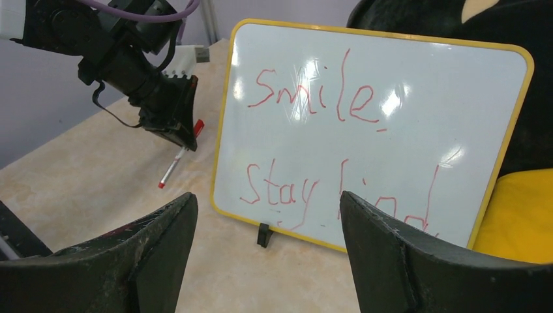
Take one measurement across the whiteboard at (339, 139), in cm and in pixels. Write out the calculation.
Actual size ≈ 34.7 cm
Edges: (219, 127), (502, 156)
Apparent size = √((502 - 219)² + (156 - 127)²) = 284 px
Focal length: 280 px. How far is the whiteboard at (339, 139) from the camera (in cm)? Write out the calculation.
Depth = focal length · actual size / apparent size = 280 · 34.7 / 284 = 34.2 cm
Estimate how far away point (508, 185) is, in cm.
41.6
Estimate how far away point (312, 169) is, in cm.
37.4
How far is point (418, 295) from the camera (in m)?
0.069
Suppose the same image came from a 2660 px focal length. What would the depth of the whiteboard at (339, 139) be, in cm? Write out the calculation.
Depth = focal length · actual size / apparent size = 2660 · 34.7 / 284 = 325.0 cm
